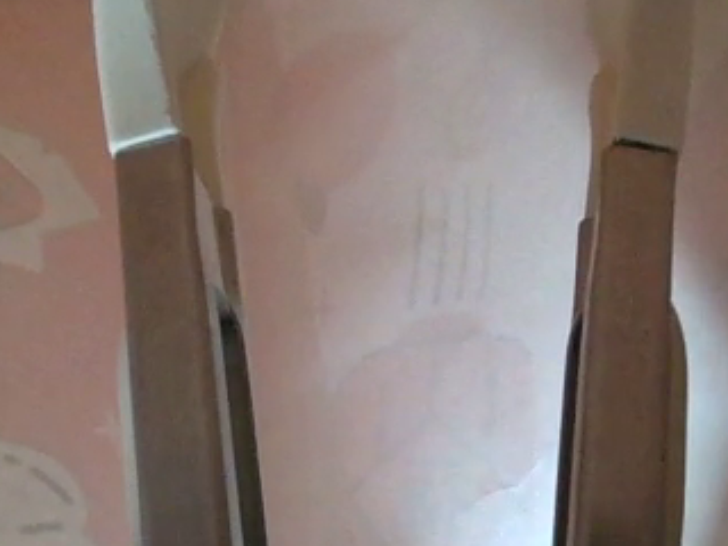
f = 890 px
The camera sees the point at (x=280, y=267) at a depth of 11 in.
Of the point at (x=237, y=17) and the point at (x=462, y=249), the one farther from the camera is the point at (x=237, y=17).
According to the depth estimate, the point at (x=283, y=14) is 10 in from the camera.
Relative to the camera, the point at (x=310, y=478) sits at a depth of 11 in.
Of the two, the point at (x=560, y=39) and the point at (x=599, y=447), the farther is the point at (x=560, y=39).
